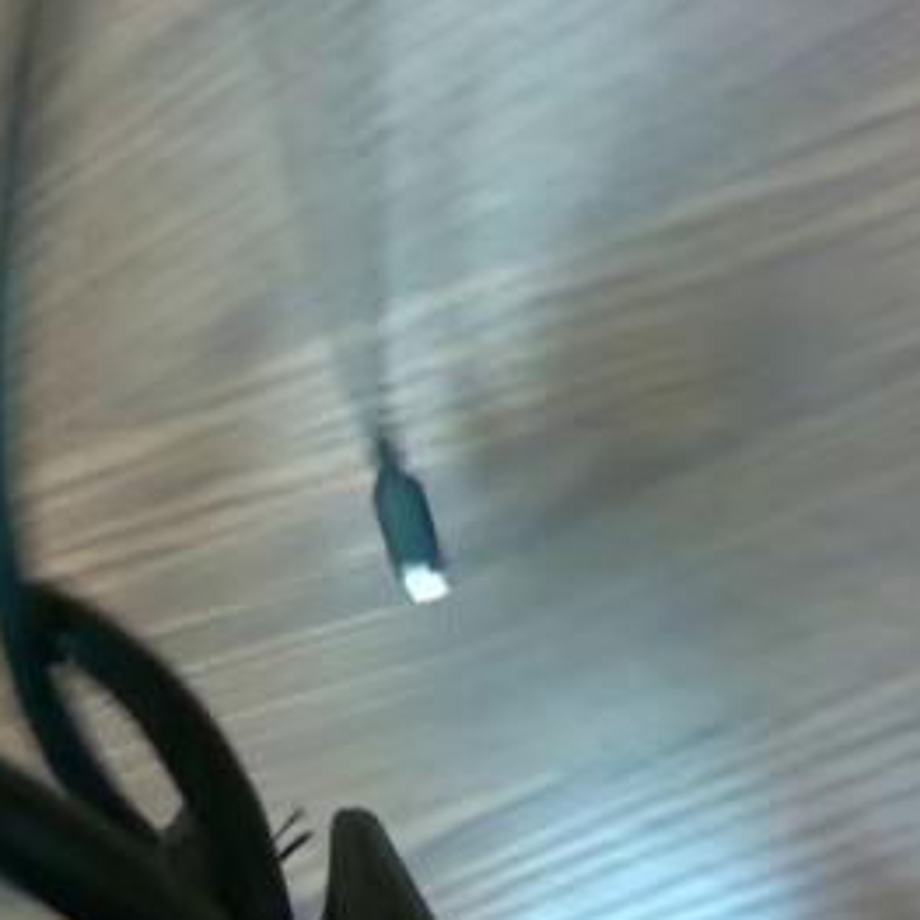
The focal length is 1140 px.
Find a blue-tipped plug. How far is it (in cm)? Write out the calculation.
Position in the image: (404, 505)
Edge pixels: (381, 434), (428, 599)
Size in pixels = √((428 - 381)² + (599 - 434)²) = 172 px
Real size ≈ 5.7 cm
Depth = focal length × real size / size in pixels = 1140 × 5.7 / 172 = 37.8 cm
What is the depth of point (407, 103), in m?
0.352
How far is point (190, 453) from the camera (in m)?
0.385
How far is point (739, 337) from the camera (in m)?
0.345
